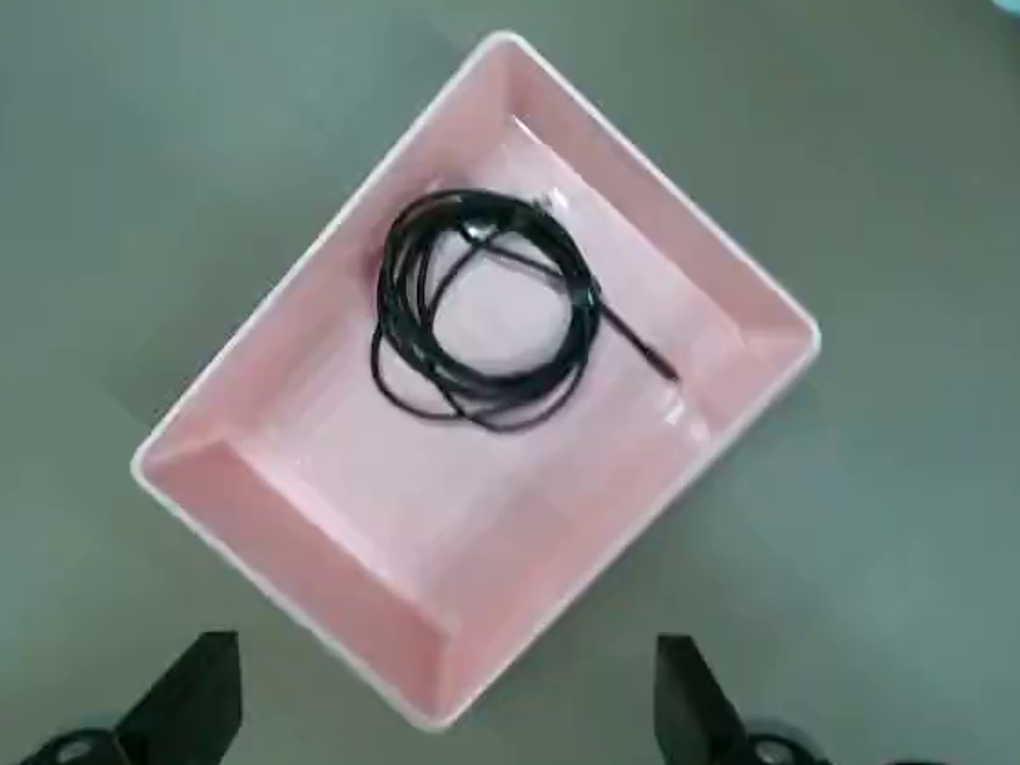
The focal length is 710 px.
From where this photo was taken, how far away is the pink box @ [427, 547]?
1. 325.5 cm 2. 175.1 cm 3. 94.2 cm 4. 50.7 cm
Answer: 4
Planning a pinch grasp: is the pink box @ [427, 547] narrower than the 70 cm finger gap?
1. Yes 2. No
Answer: 1
